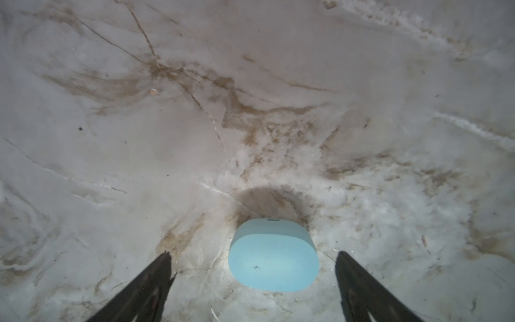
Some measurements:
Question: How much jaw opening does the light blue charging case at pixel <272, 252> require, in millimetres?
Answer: 58 mm

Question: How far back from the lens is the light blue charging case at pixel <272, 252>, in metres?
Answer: 0.116 m

